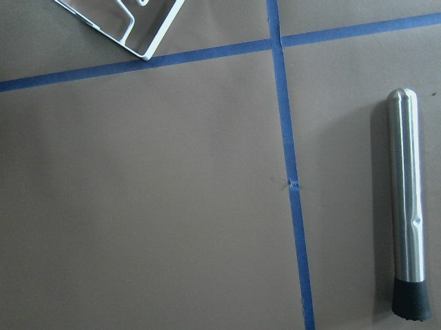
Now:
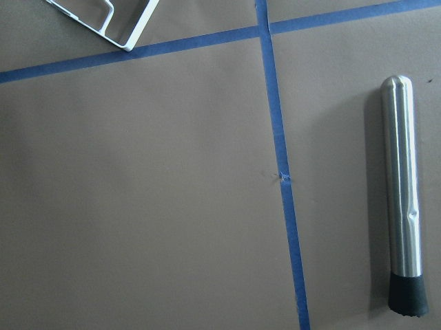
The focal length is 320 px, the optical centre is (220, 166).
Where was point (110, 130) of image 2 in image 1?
[127, 135]
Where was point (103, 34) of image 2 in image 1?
[123, 43]
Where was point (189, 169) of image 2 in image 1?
[201, 174]
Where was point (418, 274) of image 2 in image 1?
[421, 280]
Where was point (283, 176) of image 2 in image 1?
[292, 182]
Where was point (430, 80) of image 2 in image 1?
[434, 94]
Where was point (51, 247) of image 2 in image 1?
[66, 247]
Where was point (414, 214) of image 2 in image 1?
[418, 221]
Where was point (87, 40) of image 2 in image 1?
[108, 49]
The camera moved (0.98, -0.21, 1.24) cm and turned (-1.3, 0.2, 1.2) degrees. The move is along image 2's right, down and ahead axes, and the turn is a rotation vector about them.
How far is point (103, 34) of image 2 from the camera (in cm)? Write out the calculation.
Same point in image 1: (123, 43)
Lens distortion: small
Without the rotation = (123, 43) rotated by (1.3, -0.2, -1.2) degrees = (118, 37)
Shift in x = 118 - 103 = 15 px
Pixels from centre = 118 - 220 = -102 px
Depth = (focal length * move right - pixels from centre * move ahead) / shift = (320 * 0.98 - (-102) * 1.24) / 15 = (313.6 - (-126.48)) / 15 = 440.08 / 15 = 29.3 cm
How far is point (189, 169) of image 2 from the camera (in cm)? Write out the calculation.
Same point in image 1: (201, 174)
Lens distortion: small
Without the rotation = (201, 174) rotated by (1.3, -0.2, -1.2) degrees = (200, 167)
Shift in x = 200 - 189 = 11 px
Pixels from centre = 200 - 220 = -20 px
Depth = (focal length * move right - pixels from centre * move ahead) / shift = (320 * 0.98 - (-20) * 1.24) / 11 = (313.6 - (-24.8)) / 11 = 338.4 / 11 = 30.8 cm
